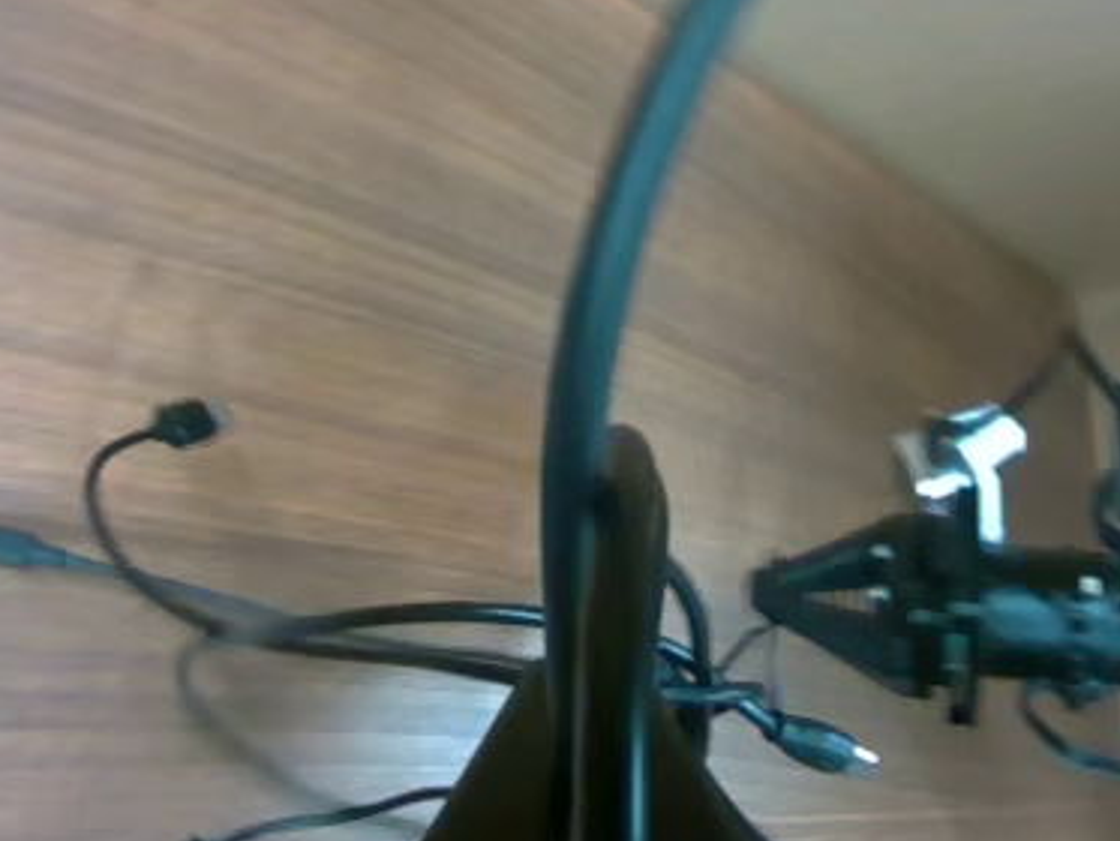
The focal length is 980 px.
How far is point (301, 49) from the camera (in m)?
0.47
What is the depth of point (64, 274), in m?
0.38
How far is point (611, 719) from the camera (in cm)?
7.7
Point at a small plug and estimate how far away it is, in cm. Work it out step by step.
Position in the image: (190, 418)
Edge pixels: (154, 423), (229, 423)
Span in pixels = 229 − 154 = 75 px
Actual span ≈ 2.9 cm
Distance from the camera = focal length × actual span / span in pixels = 980 × 2.9 / 75 = 37.9 cm
